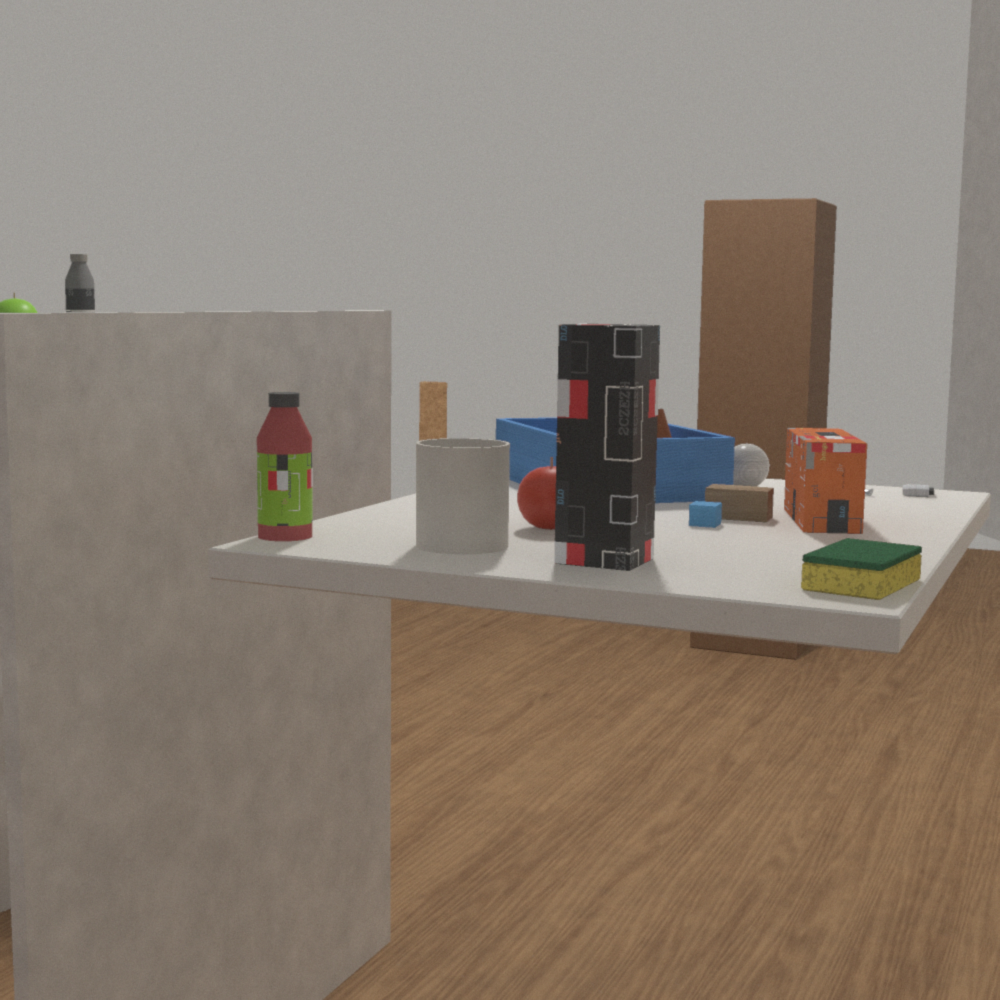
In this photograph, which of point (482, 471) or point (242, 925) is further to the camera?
point (242, 925)

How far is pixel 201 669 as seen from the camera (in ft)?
5.60

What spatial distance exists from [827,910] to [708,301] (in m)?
2.04

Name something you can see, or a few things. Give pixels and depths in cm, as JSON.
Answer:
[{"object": "plug", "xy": [917, 490], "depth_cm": 171.3}]

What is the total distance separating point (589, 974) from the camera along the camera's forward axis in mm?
2122

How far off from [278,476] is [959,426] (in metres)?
5.56

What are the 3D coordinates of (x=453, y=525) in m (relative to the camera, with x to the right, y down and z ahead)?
(-0.043, 0.023, 1.292)

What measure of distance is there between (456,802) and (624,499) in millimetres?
1741

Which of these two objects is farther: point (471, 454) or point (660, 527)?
point (660, 527)

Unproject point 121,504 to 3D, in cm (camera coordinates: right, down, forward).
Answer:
(-41.7, 0.5, 154.7)

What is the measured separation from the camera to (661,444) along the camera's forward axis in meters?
1.63

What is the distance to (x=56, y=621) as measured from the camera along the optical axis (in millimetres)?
1464

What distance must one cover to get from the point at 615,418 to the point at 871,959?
133.5 cm

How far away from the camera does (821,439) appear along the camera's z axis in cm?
145.3

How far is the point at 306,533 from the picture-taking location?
136.3cm

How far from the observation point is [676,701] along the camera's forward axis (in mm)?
3570

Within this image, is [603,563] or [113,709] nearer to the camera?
[603,563]

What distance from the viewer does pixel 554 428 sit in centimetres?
189.4
